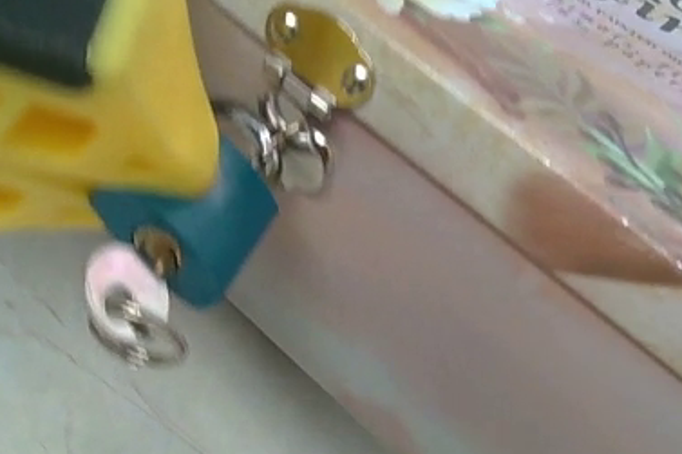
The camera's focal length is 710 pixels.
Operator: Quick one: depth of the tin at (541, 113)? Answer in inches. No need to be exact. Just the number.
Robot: 5
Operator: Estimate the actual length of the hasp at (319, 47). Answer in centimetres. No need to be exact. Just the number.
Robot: 2
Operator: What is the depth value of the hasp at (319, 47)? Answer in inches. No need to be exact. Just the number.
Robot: 5
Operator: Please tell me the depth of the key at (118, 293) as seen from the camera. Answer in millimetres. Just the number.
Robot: 98
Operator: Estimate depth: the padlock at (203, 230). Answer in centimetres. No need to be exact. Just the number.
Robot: 10
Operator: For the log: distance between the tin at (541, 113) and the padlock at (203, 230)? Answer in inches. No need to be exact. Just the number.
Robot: 2
